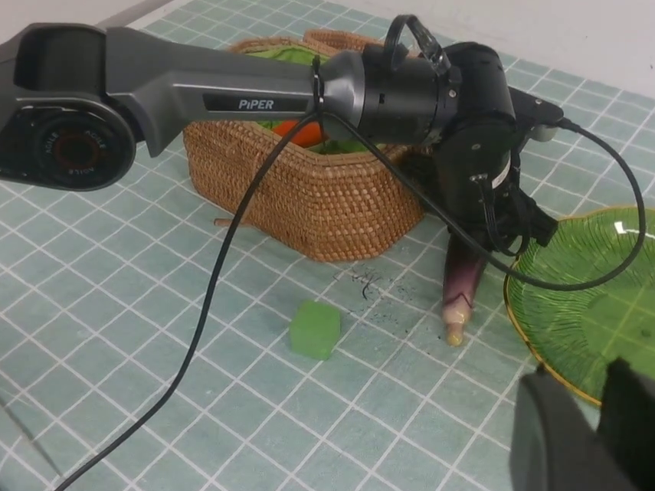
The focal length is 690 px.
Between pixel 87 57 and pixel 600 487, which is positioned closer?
pixel 600 487

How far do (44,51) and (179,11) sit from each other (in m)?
0.79

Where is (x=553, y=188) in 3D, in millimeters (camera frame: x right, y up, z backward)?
(247, 62, -771)

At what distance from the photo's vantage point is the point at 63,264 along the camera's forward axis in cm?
72.8

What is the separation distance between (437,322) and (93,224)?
398 millimetres

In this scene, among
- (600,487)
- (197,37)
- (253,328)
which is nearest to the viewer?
(600,487)

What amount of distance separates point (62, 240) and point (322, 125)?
0.41m

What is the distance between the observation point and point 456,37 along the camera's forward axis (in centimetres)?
102.8

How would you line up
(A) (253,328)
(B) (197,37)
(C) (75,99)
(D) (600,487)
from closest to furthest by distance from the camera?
(D) (600,487), (C) (75,99), (A) (253,328), (B) (197,37)

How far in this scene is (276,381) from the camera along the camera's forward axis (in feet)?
1.99

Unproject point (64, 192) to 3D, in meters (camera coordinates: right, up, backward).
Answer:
(-0.311, 0.063, -0.818)

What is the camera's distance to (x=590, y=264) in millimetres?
680

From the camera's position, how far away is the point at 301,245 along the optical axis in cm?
70.8

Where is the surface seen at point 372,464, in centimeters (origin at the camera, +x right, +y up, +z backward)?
(3.5, -17.2, -54.5)

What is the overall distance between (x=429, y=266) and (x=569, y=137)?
0.28 m

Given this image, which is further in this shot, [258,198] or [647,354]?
[258,198]

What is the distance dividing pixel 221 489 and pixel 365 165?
11.92 inches

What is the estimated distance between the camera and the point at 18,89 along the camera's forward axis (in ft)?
1.25

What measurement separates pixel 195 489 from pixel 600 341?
367 millimetres

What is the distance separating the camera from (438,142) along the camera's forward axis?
487 millimetres

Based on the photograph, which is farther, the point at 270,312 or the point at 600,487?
the point at 270,312

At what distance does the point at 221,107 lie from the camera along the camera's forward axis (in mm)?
440

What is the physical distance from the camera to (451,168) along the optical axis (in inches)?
19.70
